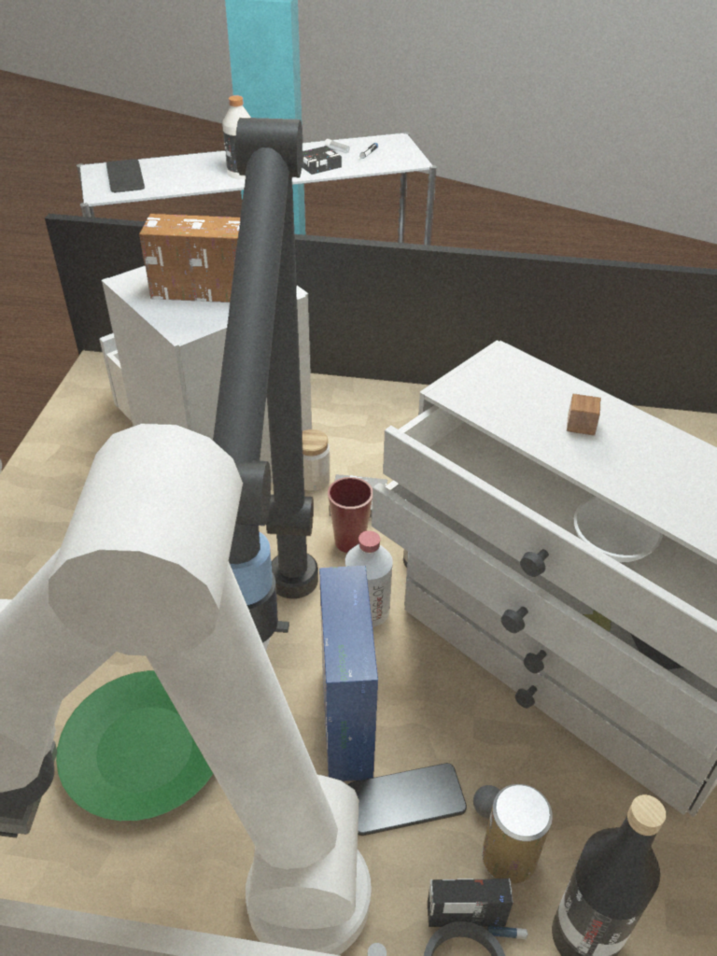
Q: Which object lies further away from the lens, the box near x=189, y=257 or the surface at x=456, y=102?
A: the surface at x=456, y=102
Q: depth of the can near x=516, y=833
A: 95 cm
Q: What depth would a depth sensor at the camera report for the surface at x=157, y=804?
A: 108 cm
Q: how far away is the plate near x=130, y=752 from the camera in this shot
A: 114 cm
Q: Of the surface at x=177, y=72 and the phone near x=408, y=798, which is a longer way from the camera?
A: the surface at x=177, y=72
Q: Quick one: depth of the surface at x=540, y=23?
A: 361 cm
